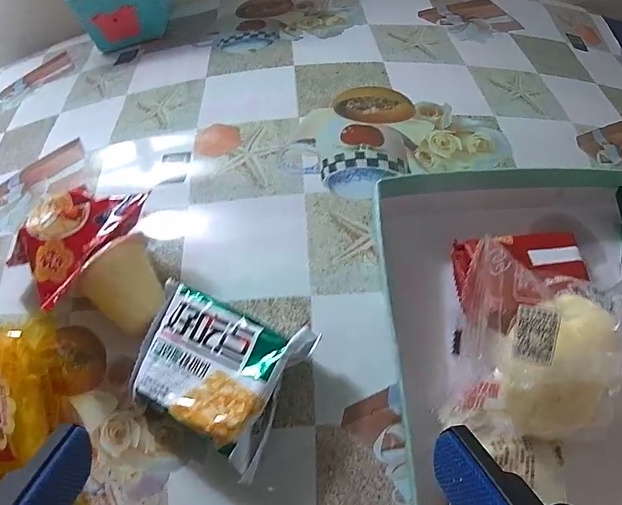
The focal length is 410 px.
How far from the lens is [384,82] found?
0.901 feet

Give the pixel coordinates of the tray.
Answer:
(400, 315)

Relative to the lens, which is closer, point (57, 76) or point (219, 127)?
point (219, 127)

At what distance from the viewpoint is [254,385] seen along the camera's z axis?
149 millimetres

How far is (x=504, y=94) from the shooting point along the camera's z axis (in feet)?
0.877

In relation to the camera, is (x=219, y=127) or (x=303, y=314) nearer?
(x=303, y=314)

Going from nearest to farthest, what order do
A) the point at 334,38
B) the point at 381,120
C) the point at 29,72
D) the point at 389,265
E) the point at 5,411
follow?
1. the point at 5,411
2. the point at 389,265
3. the point at 381,120
4. the point at 334,38
5. the point at 29,72

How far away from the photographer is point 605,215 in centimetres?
21.2

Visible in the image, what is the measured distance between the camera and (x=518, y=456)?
13.6 centimetres

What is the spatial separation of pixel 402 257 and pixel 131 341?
0.465 ft

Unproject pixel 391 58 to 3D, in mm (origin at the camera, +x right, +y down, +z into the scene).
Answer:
(65, -150, 290)

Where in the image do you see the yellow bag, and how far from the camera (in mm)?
(4,409), 134 mm

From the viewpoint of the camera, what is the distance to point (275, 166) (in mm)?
239

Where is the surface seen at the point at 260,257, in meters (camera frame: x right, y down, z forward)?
(-0.025, 0.003, 0.209)

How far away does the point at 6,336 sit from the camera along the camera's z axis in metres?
0.157

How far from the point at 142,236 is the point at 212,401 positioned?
8.8cm

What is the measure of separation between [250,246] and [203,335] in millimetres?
63

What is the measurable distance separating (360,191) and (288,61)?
13.7 centimetres

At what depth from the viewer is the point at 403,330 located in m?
0.184

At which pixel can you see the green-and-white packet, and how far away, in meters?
[215, 369], 0.156 meters
